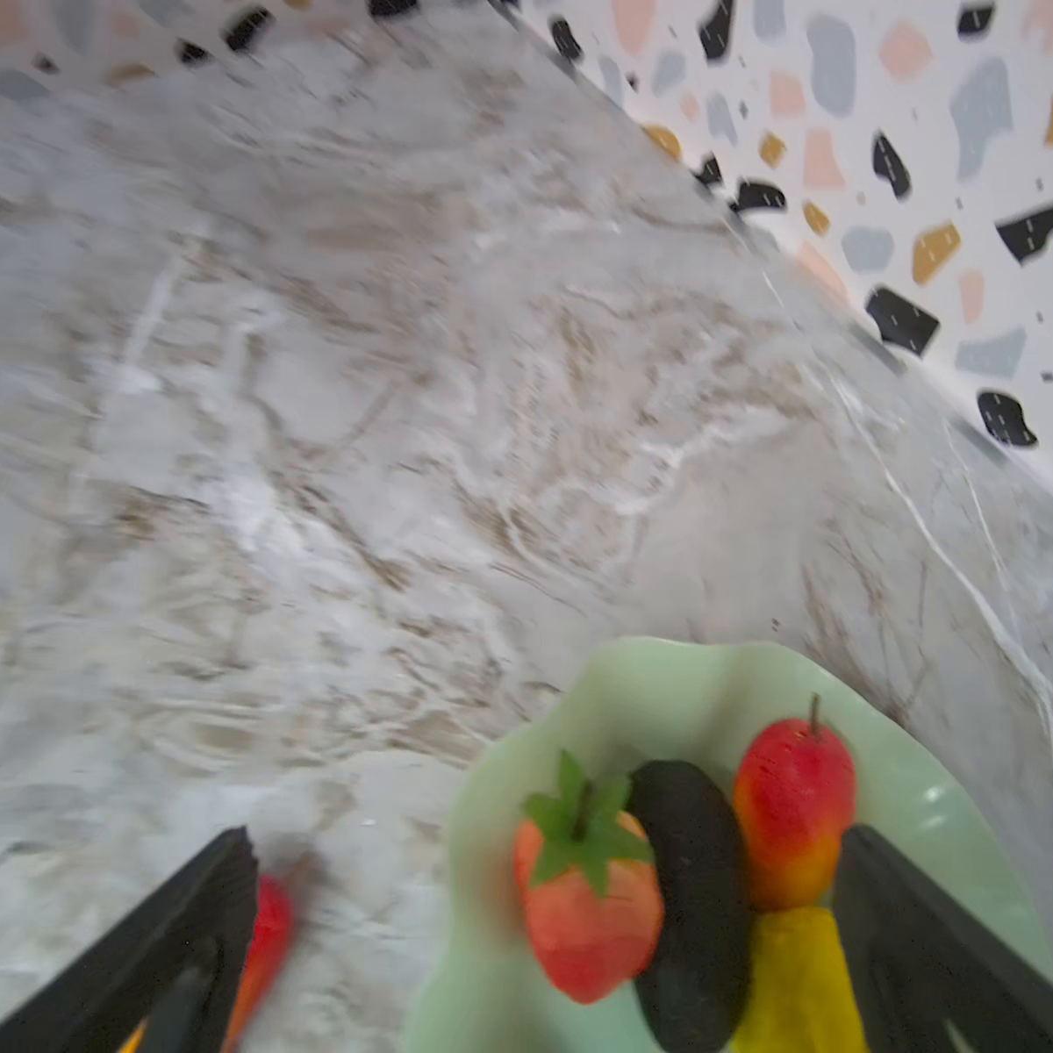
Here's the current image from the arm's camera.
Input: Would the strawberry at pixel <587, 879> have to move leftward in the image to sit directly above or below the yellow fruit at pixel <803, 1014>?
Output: no
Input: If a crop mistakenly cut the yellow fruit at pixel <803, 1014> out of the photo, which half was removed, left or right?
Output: right
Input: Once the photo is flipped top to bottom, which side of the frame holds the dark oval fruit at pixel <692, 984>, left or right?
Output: right
